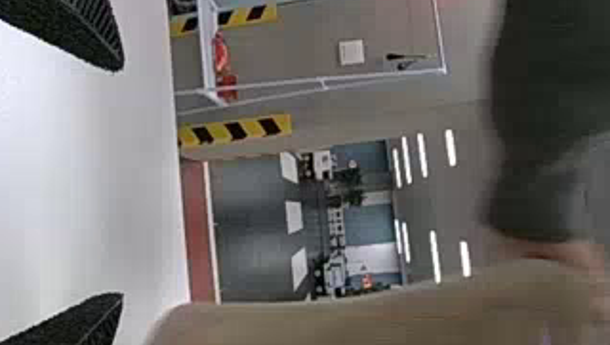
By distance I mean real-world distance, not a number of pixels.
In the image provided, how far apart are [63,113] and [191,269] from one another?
2.466 meters

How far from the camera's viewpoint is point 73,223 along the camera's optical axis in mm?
395

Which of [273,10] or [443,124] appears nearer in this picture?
[273,10]

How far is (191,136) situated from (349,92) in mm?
907

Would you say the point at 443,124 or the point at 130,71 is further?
the point at 443,124

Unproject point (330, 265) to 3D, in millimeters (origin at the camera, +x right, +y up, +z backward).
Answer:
(618, -2274, -10029)

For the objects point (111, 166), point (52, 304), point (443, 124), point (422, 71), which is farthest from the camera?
point (443, 124)

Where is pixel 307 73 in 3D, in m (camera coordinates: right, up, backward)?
(0.014, 0.538, -2.258)

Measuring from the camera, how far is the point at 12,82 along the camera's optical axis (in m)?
0.341

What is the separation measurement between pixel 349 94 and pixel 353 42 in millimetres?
278

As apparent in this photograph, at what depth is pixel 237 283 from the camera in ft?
12.117

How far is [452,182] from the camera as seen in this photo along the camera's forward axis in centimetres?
650.3

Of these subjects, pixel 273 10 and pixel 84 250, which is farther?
pixel 273 10

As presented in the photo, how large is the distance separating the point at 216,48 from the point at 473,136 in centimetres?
416.9

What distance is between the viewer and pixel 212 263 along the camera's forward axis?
3.116 meters

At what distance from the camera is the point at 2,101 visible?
329mm

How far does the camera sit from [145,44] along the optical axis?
1.969ft

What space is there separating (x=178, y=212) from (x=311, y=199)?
8743 mm

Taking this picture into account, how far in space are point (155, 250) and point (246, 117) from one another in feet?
5.811

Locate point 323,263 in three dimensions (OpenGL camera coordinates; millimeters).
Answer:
(434, -2236, -10061)

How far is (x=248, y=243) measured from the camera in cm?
428.4

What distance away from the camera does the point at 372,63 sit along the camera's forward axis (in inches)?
87.16

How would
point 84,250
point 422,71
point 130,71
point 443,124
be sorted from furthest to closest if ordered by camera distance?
point 443,124, point 422,71, point 130,71, point 84,250
